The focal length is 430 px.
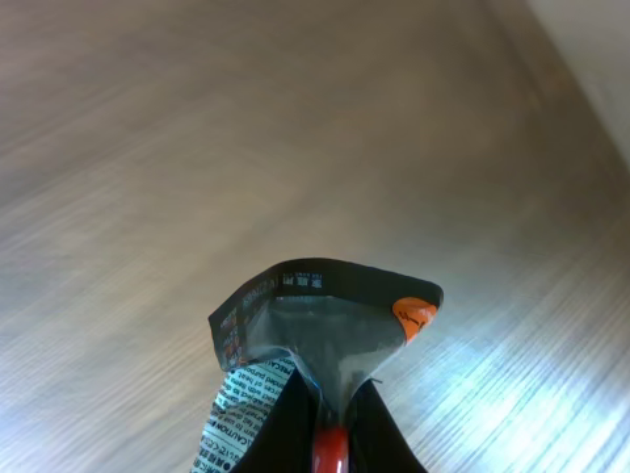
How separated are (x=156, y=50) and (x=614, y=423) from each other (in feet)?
1.413

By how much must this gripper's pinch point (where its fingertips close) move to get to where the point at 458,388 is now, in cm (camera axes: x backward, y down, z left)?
(-20.0, 7.2, -9.8)

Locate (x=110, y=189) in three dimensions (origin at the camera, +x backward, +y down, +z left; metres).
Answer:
(-0.252, -0.027, 0.118)

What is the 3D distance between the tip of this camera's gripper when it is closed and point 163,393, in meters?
0.188

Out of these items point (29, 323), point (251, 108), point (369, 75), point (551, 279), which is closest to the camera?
point (29, 323)

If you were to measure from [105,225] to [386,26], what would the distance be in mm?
232

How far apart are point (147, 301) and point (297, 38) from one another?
195 mm

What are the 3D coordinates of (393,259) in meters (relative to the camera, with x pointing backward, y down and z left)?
(-0.290, 0.016, -0.054)

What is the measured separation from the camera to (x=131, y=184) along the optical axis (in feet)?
0.835

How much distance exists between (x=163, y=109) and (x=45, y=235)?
9.8cm

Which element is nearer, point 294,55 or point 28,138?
point 28,138

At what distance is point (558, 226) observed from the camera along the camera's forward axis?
1.075ft

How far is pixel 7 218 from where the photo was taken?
0.238 metres

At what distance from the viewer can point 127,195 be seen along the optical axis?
0.832ft

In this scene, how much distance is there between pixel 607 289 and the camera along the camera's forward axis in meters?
0.334

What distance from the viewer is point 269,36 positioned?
0.282m

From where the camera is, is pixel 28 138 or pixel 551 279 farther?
pixel 551 279

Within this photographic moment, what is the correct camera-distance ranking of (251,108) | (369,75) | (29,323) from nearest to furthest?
1. (29,323)
2. (251,108)
3. (369,75)

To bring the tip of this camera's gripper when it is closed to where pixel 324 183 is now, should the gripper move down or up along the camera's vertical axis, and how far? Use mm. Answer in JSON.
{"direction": "up", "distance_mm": 70}

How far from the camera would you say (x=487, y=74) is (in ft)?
1.060

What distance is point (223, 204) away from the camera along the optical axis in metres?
0.266

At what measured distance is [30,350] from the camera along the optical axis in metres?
0.235

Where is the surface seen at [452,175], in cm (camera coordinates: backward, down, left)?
(-30.8, -4.5, -10.1)

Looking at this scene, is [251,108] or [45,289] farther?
[251,108]

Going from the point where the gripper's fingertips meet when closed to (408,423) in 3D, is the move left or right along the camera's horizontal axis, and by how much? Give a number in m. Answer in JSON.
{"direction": "right", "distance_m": 0.060}

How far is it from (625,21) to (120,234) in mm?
375

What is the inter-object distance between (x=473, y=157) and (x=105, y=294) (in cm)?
26.3
